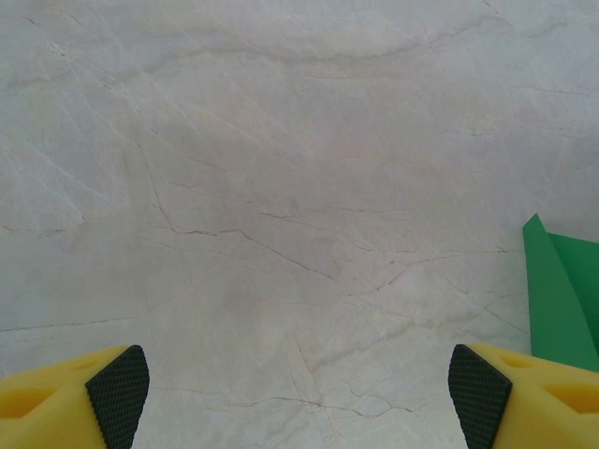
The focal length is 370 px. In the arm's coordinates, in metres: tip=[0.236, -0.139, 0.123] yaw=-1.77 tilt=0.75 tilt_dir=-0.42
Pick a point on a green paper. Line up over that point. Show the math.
Green paper: pixel (564, 290)
Where the gripper would land: (255, 345)
Error right in the image ≈ 0.164 m
Error up in the image ≈ 0.027 m
Image right, in the arm's axes = (cos(yaw), sin(yaw)) = (cos(-1.77), sin(-1.77)) = (-0.198, -0.980)
Image up, in the arm's axes = (-sin(yaw), cos(yaw)) = (0.980, -0.198)
Move = error right × image right + error up × image up = 0.164 × (-0.198, -0.980) + 0.027 × (0.980, -0.198) = (-0.006, -0.166) m
Target = tip + move = (0.236, -0.139) + (-0.006, -0.166) = (0.230, -0.305) m
Length of the move = √((-0.006)² + (-0.166)²) = 0.166 m
Lined up before the move (within 0.02 m)? 0.166 ≥ 0.02, so no
